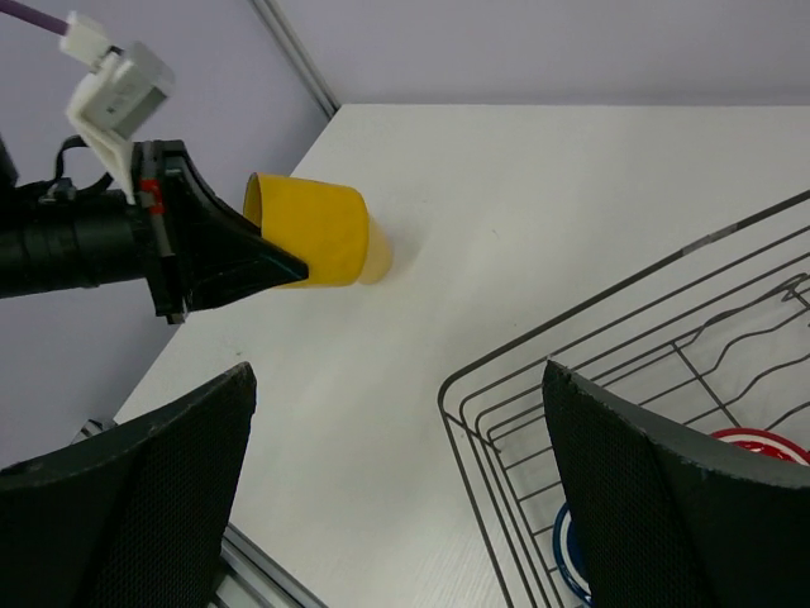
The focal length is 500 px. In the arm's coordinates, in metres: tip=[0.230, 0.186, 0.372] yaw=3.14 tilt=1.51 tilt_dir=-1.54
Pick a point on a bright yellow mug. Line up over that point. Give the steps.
Bright yellow mug: pixel (322, 222)
Where the gripper would land: (577, 559)
Gap right in the picture ≈ -0.101 m
Gap up in the picture ≈ 0.190 m
Picture right, in the arm's axes = (cos(yaw), sin(yaw)) = (cos(3.14), sin(3.14)) = (-1.000, 0.002)
Picture up, in the arm's axes = (-sin(yaw), cos(yaw)) = (-0.002, -1.000)
Move = gap right × picture right + gap up × picture up = -0.101 × (-1.000, 0.002) + 0.190 × (-0.002, -1.000) = (0.101, -0.190) m
Goal = tip + move = (0.230, 0.186) + (0.101, -0.190) = (0.331, -0.004) m
Distance to move = √(0.101² + (-0.190)²) = 0.215 m
Lined up to begin with (within 0.02 m)? 0.215 ≥ 0.02, so no
